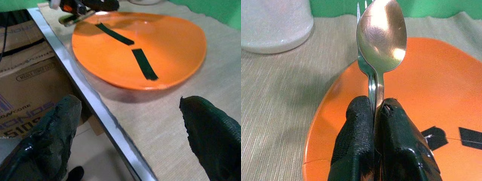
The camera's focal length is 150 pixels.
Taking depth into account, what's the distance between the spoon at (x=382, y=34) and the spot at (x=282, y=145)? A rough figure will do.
Around 12 cm.

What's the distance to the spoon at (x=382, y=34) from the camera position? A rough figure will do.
Around 11 cm.

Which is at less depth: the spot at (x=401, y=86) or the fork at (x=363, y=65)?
The fork at (x=363, y=65).

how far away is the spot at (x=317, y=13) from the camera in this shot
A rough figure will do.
Around 25 cm.

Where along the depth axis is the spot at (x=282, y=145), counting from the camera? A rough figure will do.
Around 13 cm.

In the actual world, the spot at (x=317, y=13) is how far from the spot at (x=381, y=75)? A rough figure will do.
Around 21 cm.

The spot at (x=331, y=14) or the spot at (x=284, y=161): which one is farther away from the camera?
The spot at (x=331, y=14).

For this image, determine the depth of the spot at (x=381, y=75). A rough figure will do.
Around 11 cm.

